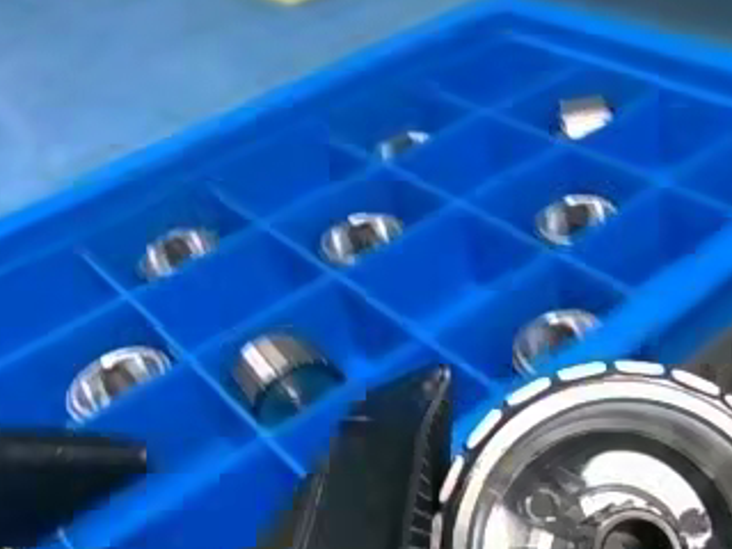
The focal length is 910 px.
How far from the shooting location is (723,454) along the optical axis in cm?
7.9

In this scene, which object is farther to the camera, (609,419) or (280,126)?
(280,126)

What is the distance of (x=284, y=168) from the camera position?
42.9 centimetres

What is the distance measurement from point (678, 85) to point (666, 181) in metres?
0.060

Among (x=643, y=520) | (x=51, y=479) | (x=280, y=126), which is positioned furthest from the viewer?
(x=280, y=126)

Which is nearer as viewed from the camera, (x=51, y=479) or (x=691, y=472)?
(x=691, y=472)

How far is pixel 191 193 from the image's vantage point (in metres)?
0.406

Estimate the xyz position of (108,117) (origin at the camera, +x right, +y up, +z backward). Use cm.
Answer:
(-16.1, 9.9, -60.5)

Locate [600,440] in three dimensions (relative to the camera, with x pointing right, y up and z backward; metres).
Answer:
(0.022, -0.016, -0.084)

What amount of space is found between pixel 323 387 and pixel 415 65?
207 mm

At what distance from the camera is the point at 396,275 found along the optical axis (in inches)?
13.64

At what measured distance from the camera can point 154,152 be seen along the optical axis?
39.9cm

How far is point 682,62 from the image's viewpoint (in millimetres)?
366

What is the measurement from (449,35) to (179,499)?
279 millimetres

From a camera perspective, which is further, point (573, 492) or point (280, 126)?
point (280, 126)

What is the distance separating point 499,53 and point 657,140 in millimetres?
107

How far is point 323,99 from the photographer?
1.417ft

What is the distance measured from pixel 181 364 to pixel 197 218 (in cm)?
11.5

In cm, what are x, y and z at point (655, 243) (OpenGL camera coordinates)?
(11.1, 1.2, -33.8)

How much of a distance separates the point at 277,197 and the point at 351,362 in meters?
0.121

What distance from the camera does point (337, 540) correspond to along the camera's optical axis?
7.1cm

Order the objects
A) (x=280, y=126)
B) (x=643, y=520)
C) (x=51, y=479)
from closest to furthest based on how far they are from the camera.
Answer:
1. (x=643, y=520)
2. (x=51, y=479)
3. (x=280, y=126)

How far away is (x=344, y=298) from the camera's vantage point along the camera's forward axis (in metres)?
0.336
